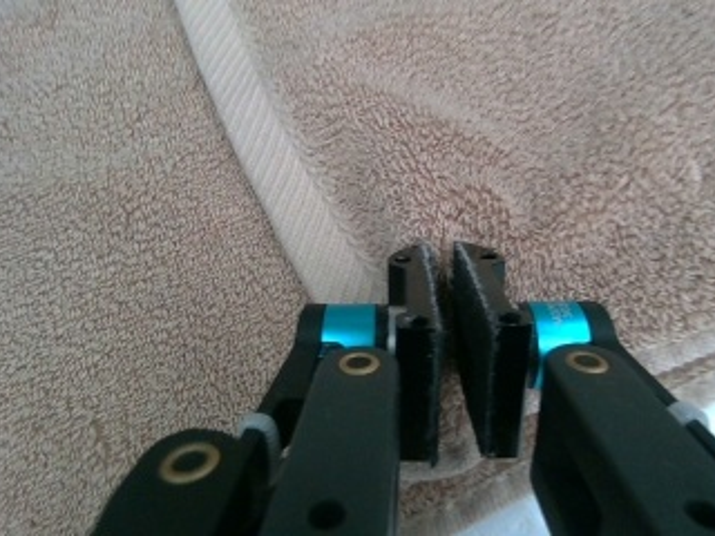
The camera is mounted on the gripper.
Can you measure the surface at (12,101) to the surface at (418,434), in millimeters?
Answer: About 191 mm.
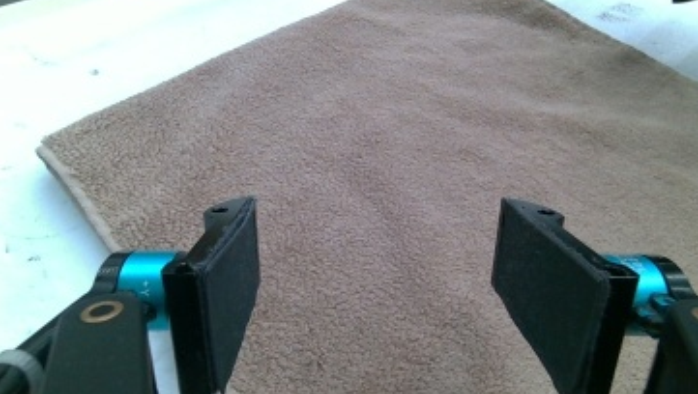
Can you measure the surface at (213,151) to the towel at (391,149), in millimeters?
Answer: About 98 mm.
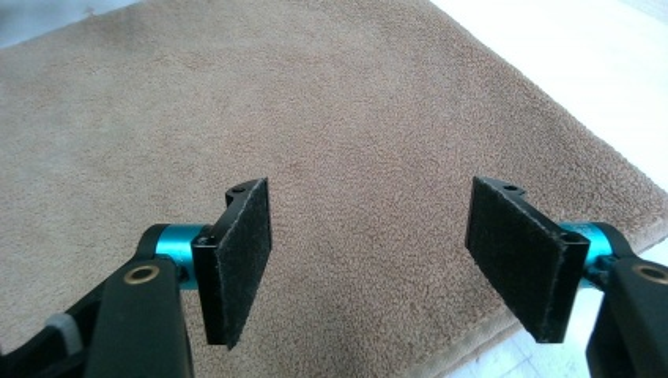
Can you measure the surface at (567,145) to the towel at (331,133), in millimeters?
Answer: About 141 mm.
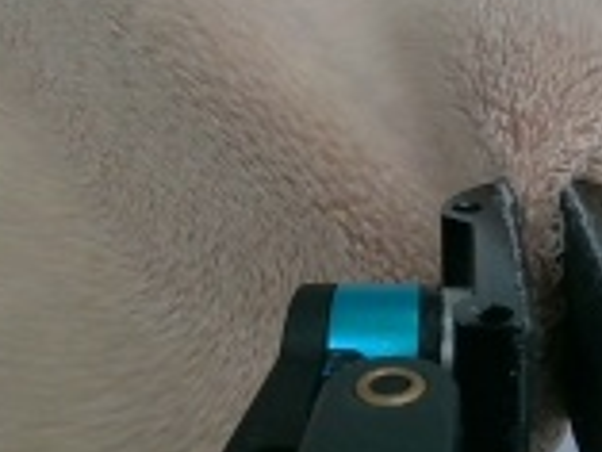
Can you measure the towel at (113,147) to the surface at (347,300), in millimeters?
Answer: About 119 mm.
